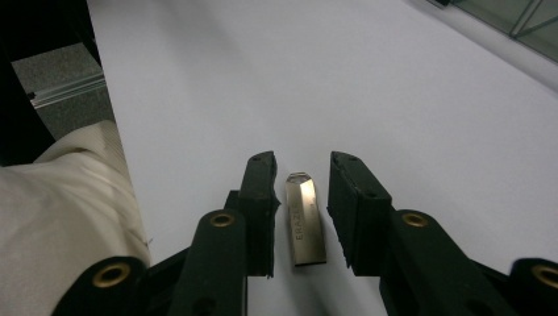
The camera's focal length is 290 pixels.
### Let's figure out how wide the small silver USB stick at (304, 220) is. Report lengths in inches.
approx. 0.5 inches

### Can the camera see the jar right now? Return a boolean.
false

